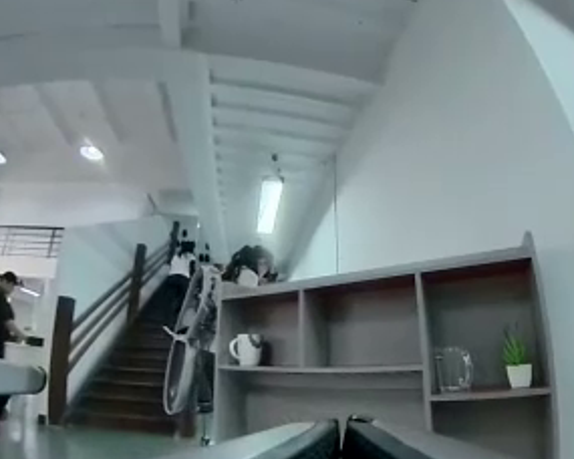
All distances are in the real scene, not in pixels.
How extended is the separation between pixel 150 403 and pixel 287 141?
9.926 ft

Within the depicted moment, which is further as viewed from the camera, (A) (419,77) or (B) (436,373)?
(A) (419,77)

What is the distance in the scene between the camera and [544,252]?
58.5cm

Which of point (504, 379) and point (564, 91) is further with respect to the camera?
point (564, 91)

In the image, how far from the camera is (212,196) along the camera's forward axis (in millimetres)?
3240

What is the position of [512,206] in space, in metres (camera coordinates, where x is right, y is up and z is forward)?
(0.629, 0.082, 0.717)

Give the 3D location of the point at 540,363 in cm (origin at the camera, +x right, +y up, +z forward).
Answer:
(51.2, -26.8, 45.0)

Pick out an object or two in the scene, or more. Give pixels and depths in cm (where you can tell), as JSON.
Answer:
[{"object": "glass cup", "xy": [452, 371]}, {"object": "white cup", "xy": [242, 347], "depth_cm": 88.3}]

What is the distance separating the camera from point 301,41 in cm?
179.6

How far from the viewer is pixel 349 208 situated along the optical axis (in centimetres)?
225.4

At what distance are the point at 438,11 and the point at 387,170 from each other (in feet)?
2.809

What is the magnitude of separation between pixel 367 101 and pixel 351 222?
0.891m

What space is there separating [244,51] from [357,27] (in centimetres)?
68.0

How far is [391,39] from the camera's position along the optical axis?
5.551 feet

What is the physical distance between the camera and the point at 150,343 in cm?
363.7

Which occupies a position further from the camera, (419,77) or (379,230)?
(379,230)

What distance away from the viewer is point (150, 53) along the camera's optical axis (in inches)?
65.77

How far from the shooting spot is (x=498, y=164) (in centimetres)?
79.0
